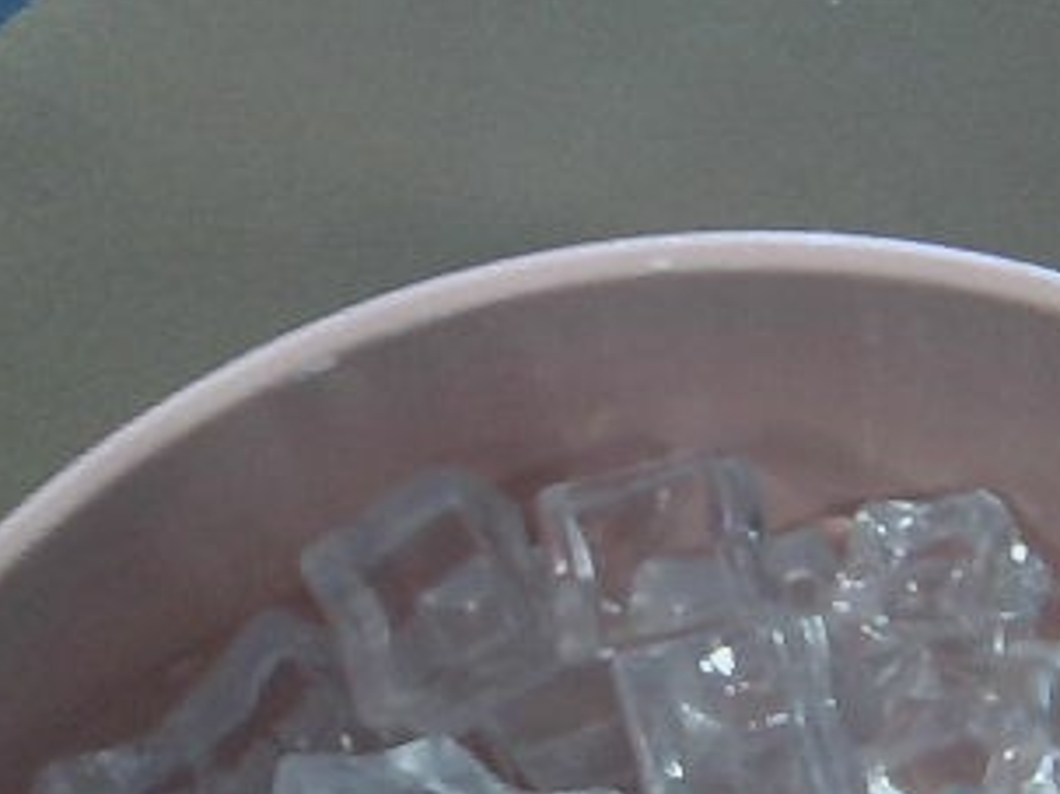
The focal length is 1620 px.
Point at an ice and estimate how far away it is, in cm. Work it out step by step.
Position in the image: (659, 540)
Edge pixels: (555, 573), (760, 530)
Size in the image = √((760 − 555)² + (573 − 530)²) = 209 px
True size ≈ 2.4 cm
Depth = focal length × true size ÷ size in the image = 1620 × 2.4 ÷ 209 = 18.6 cm
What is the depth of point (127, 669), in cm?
18.5
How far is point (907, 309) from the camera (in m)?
0.150
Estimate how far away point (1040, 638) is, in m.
0.193
